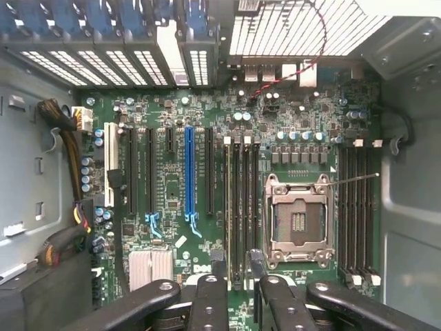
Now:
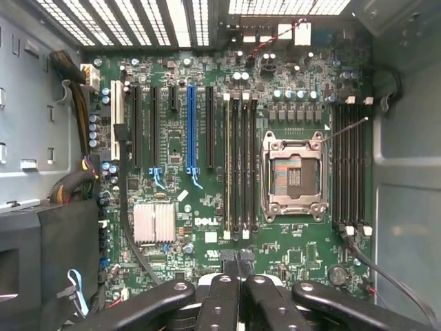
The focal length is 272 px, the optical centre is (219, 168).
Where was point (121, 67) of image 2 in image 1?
[115, 108]
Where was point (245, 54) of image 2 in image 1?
[247, 92]
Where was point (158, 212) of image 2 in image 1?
[154, 260]
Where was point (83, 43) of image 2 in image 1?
[75, 83]
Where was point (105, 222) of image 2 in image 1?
[99, 270]
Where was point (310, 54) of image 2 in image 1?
[315, 94]
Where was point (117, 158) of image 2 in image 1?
[111, 204]
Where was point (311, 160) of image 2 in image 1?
[316, 204]
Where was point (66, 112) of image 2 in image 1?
[56, 159]
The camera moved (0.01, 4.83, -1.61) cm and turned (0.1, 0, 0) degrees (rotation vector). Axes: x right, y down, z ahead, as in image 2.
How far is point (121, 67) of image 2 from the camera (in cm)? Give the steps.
Same point in image 1: (115, 108)
Lens distortion: small
Corrected for the turn = (115, 108) rotated by (-0.1, 0, 0) degrees = (115, 108)
Parallax in y = 108 - 67 = 41 px
Pixels from centre = 108 - 168 = -60 px
Depth = (focal length * move down - pixels from centre * move ahead) / parallax = (272 * 4.83 - (-60) * (-1.61)) / 41 = (1313.76 - 96.6) / 41 = 1217.16 / 41 = 29.7 cm
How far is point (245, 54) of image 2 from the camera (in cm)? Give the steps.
Same point in image 1: (247, 92)
Lens distortion: small
Corrected for the turn = (247, 92) rotated by (-0.1, 0, 0) degrees = (247, 93)
Parallax in y = 93 - 54 = 39 px
Pixels from centre = 93 - 168 = -75 px
Depth = (focal length * move down - pixels from centre * move ahead) / parallax = (272 * 4.83 - (-75) * (-1.61)) / 39 = (1313.76 - 120.75) / 39 = 1193.01 / 39 = 30.6 cm
